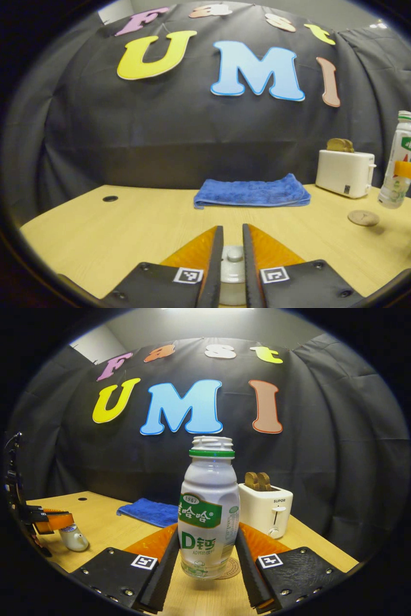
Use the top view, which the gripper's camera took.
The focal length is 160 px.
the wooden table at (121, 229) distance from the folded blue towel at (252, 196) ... 0.364 meters
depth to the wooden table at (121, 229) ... 0.277 meters
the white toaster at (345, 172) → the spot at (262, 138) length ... 0.330 meters
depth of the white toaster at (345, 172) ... 0.356 meters
